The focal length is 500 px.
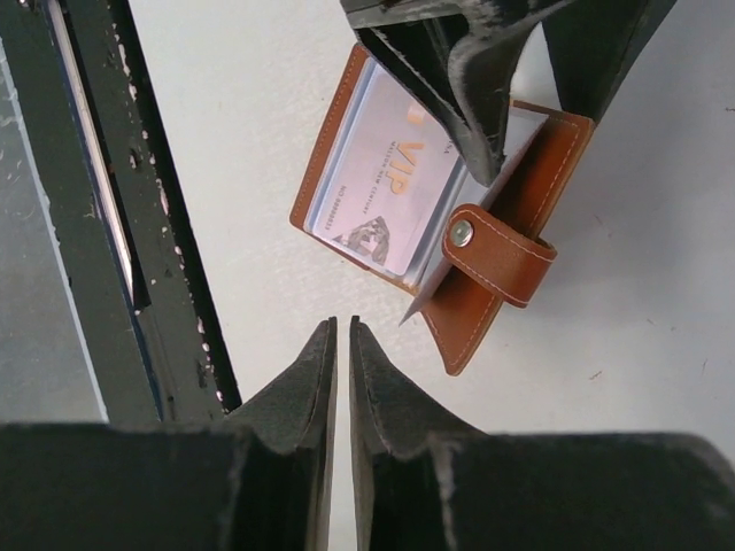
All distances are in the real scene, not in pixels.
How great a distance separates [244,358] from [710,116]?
0.881 feet

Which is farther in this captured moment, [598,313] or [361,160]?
[361,160]

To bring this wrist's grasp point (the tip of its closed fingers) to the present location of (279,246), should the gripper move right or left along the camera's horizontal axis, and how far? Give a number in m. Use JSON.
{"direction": "left", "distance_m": 0.044}

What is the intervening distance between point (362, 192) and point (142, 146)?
17.1 cm

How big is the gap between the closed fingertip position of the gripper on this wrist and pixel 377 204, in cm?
11.4

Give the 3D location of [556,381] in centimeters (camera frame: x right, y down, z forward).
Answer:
(8.8, 5.0, 23.4)

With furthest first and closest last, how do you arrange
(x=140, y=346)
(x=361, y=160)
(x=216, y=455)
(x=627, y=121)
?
(x=140, y=346) > (x=361, y=160) > (x=627, y=121) > (x=216, y=455)

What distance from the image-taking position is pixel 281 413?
0.08 m

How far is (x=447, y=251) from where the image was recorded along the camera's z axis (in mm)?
178

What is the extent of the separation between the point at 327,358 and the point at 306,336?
18.3 cm

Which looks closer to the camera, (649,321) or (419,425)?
(419,425)

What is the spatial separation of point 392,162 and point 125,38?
0.713 ft

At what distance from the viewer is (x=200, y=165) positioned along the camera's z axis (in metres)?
0.31

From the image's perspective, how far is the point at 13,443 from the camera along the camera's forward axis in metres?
0.03

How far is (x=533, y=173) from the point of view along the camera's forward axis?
0.562ft

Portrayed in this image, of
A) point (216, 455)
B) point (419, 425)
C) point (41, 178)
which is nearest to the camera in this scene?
point (216, 455)

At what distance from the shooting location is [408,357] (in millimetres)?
265

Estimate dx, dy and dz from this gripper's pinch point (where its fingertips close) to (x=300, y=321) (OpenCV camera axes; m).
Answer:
(-0.032, 0.010, 0.142)

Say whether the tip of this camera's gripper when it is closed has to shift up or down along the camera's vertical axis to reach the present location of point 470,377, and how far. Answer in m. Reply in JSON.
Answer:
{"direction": "down", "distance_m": 0.034}

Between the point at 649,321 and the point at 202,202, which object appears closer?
the point at 649,321

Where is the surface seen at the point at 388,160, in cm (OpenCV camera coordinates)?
(1.0, -5.7, 24.4)

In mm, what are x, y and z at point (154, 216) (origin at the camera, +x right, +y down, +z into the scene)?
(-144, -40, 328)

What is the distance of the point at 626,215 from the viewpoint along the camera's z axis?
0.21 m

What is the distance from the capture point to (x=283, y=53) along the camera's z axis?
27.4 cm

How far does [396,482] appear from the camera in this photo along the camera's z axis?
0.04m

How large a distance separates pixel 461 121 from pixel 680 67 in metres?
0.10

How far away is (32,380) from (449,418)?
0.45m
